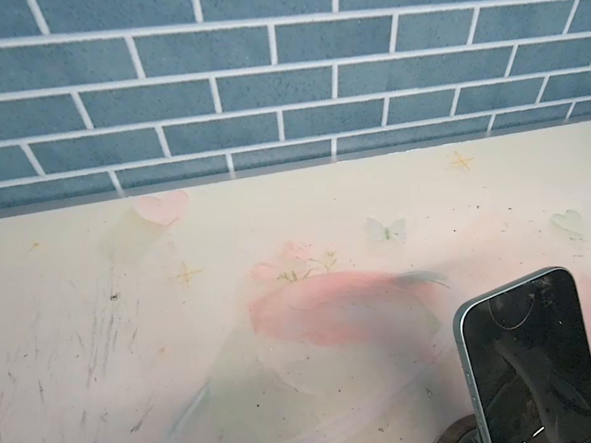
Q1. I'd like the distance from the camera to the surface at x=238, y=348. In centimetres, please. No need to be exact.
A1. 35 centimetres

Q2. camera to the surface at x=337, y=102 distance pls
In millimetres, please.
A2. 509 millimetres

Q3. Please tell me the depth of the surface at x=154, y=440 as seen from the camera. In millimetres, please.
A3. 306 millimetres

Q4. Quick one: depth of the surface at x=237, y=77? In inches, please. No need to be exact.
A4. 19 inches

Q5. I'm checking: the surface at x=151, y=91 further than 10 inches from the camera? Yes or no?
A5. Yes

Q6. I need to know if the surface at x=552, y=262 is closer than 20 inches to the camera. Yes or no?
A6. Yes

